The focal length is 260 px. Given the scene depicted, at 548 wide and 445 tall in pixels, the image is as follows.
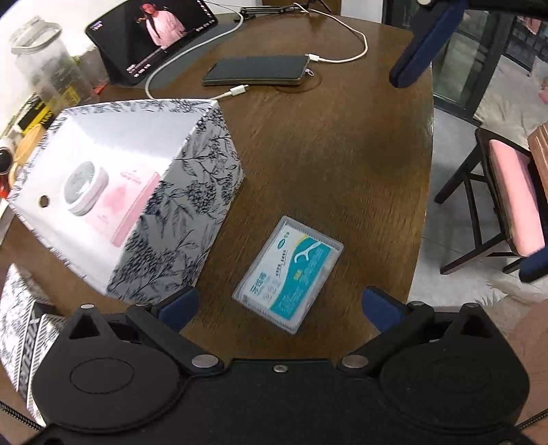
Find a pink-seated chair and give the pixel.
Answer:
(513, 194)

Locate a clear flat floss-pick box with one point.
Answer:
(288,273)

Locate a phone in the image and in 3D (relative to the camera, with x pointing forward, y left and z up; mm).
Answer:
[256,69], at (328, 35, 231)

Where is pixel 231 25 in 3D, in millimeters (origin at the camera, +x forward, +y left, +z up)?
(461, 116, 475)

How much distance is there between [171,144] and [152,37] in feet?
1.221

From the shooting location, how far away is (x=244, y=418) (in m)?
0.042

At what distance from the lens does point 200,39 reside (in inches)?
17.50

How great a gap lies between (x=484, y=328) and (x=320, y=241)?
15.3cm

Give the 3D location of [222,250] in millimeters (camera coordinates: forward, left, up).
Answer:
(228, 53, -23)

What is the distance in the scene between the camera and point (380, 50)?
35.2cm

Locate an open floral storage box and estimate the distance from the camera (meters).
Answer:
(191,191), 0.181 meters

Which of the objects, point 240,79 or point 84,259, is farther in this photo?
point 240,79

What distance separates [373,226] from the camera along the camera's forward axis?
0.221m

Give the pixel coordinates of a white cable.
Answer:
(366, 47)

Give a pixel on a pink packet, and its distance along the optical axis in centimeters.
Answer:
[127,205], 25.3 centimeters

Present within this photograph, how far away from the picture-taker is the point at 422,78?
1.032 feet

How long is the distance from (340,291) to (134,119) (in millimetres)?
255

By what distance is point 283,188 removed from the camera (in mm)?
248

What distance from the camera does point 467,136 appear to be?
1.154 metres

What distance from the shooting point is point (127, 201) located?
10.08 inches

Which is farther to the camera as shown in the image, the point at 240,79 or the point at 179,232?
the point at 240,79

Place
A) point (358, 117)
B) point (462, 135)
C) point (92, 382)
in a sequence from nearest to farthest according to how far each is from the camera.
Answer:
point (92, 382) → point (358, 117) → point (462, 135)

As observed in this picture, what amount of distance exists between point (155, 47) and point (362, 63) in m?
0.410
